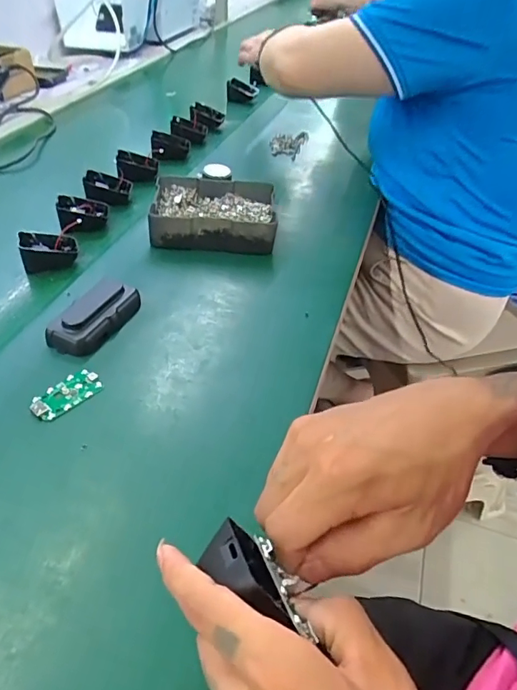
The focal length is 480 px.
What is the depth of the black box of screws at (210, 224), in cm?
63.9
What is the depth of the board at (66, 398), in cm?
42.5
